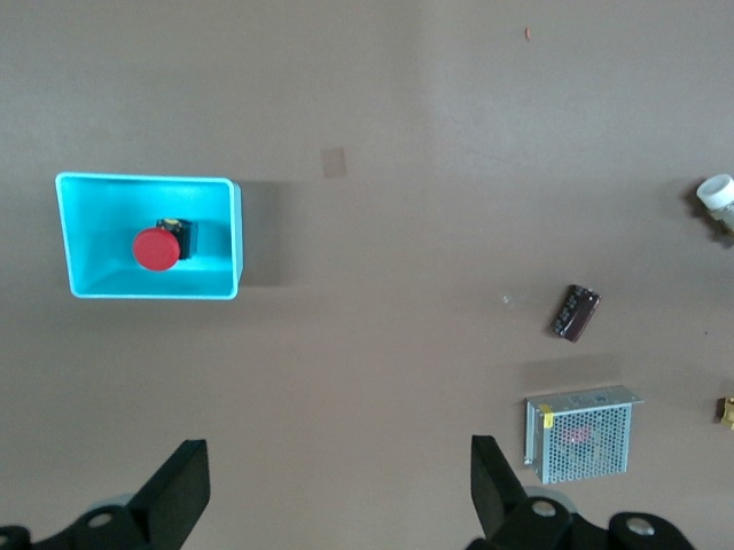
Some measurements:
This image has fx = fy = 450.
Give the end-effector-frame move to the red round cap, all three parts.
[A] 6.8 inches right; 2.7 inches down; 8.7 inches forward
[B] 6.8 inches left; 2.7 inches up; 8.7 inches forward
[C] 6.8 inches left; 2.7 inches down; 8.7 inches forward
[D] 6.8 inches right; 2.7 inches up; 8.7 inches forward
[B]

